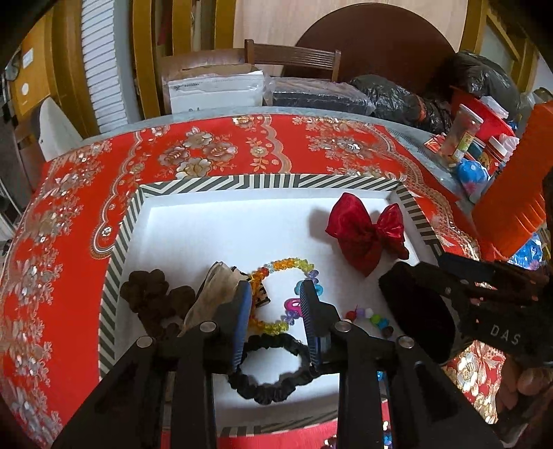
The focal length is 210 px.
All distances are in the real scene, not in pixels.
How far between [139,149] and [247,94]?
31.4 centimetres

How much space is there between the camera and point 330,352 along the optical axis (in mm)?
69

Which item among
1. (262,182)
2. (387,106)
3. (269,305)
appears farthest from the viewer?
(387,106)

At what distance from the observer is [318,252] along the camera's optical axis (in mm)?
209

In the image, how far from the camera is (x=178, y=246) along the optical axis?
0.647ft

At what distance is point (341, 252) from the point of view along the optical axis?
21.2 centimetres

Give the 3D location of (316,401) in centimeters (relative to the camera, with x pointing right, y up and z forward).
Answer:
(3.0, -13.1, 12.5)

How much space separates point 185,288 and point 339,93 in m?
0.634

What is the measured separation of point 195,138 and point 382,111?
0.632 meters

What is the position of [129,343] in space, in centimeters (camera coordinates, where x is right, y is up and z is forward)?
(-12.7, -9.6, 13.1)

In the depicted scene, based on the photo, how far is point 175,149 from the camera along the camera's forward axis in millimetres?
309

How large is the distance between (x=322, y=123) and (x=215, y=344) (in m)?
0.449

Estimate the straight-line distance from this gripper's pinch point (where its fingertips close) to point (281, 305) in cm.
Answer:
5.1

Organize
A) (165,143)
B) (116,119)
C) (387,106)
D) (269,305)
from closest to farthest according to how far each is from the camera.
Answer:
(269,305) < (165,143) < (387,106) < (116,119)

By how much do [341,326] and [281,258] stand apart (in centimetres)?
12.7

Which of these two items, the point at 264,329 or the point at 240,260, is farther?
the point at 240,260

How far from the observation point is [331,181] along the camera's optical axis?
0.237m

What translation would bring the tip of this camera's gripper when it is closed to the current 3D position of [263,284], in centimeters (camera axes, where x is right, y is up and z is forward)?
(-1.2, -1.1, 5.4)

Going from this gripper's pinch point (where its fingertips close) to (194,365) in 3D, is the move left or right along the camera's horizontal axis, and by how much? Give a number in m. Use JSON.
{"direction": "left", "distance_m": 0.026}

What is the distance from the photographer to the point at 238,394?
124mm

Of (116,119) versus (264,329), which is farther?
(116,119)

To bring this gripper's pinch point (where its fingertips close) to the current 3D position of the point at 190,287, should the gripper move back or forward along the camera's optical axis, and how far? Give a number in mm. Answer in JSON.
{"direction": "forward", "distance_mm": 28}

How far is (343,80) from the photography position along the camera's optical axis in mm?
755

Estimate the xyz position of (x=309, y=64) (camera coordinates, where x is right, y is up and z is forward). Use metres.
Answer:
(0.128, 0.658, 0.639)

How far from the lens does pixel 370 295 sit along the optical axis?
186 millimetres

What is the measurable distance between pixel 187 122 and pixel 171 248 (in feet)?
0.971

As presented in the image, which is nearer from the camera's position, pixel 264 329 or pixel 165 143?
pixel 264 329
